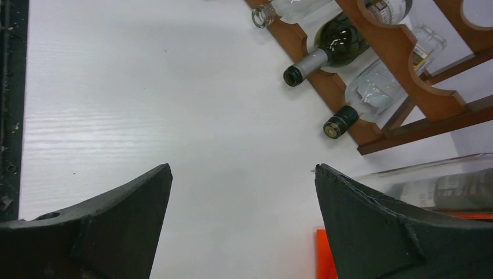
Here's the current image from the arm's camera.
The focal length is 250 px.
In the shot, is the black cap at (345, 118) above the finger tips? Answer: yes
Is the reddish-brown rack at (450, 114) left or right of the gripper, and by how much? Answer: 235 mm to the right
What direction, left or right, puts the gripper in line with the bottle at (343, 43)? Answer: right
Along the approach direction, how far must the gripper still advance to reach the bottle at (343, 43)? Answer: around 261 mm
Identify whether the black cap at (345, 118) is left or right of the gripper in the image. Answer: right
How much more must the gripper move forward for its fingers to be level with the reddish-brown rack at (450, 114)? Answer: around 120 mm
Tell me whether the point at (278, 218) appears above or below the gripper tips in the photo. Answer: below
